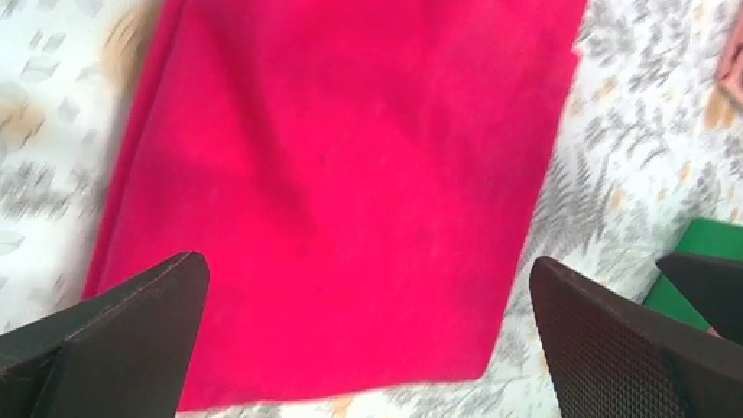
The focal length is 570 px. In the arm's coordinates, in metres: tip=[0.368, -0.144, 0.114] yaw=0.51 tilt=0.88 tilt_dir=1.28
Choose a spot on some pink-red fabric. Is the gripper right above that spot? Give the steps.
Pink-red fabric: pixel (359, 70)
Spot straight below the gripper: (222, 194)
Error right in the image ≈ 0.061 m
Error up in the image ≈ 0.041 m
Image right, in the arm's axes = (cos(yaw), sin(yaw)) = (cos(0.51), sin(0.51)) = (0.873, 0.488)
Image up, in the arm's axes = (-sin(yaw), cos(yaw)) = (-0.488, 0.873)
Move = error right * image right + error up * image up = 0.061 * (0.873, 0.488) + 0.041 * (-0.488, 0.873) = (0.033, 0.066) m
Target = tip + move = (0.368, -0.144) + (0.033, 0.066) = (0.401, -0.078) m
Length of the move = sqrt(0.033^2 + 0.066^2) = 0.074 m
Lined up (within 0.02 m)? 0.074 >= 0.02, so no
